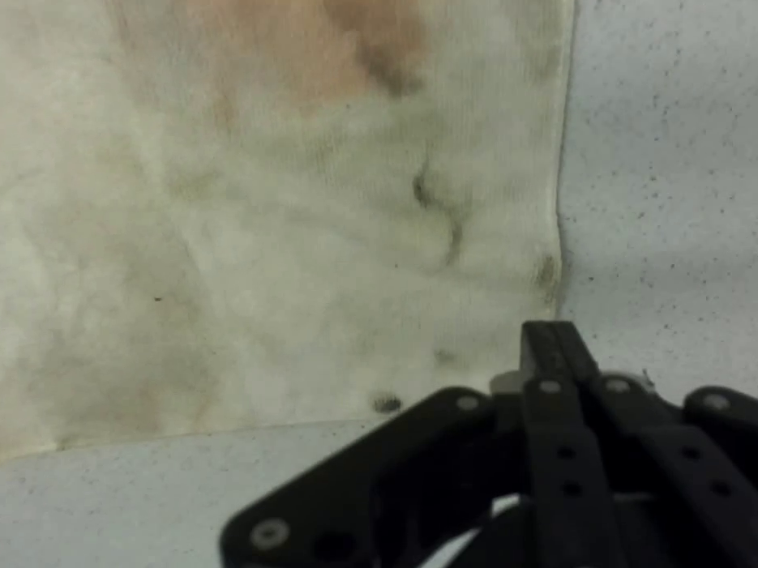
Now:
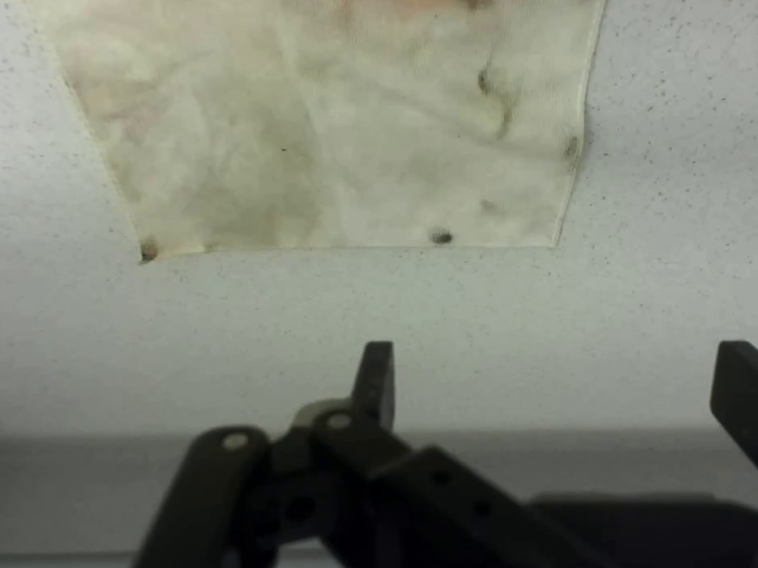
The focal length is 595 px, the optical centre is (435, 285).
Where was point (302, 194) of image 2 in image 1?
[189, 358]
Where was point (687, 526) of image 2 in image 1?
on the gripper
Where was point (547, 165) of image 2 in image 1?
[517, 297]
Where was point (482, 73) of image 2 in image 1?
[418, 180]
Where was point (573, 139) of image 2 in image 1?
[548, 260]
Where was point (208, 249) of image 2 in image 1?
[63, 446]
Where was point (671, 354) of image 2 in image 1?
hidden
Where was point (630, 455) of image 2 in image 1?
out of view
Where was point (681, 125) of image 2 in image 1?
[683, 234]
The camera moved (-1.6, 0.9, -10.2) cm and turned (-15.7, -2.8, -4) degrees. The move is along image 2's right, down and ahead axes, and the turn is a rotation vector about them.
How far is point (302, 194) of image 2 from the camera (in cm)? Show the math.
In image 1: (189, 358)
Lens distortion: small
Corrected for the turn = (189, 358) rotated by (15.7, 2.8, 4) degrees = (222, 178)
Shift in x = 222 − 302 = -80 px
Pixels from centre = 222 − 435 = -213 px
Depth = (focal length × move right − pixels from centre × move ahead) / shift = (595 × (-1.6) − (-213) × (-10.2)) / (-80) = (-952 − 2172.6) / (-80) = -3124.6 / (-80) = 39.1 cm
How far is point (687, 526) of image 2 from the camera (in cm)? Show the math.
In image 1: it moves with the camera, so can't triangulate
Estimated depth ≈ 9.0 cm
